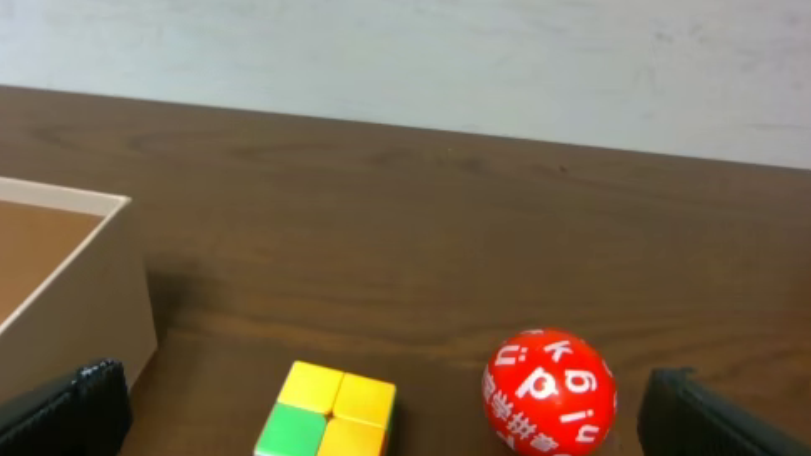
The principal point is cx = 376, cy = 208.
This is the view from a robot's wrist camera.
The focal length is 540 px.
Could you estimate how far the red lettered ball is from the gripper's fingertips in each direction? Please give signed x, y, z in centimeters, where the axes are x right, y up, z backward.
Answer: [7.8, -5.1, -14.6]
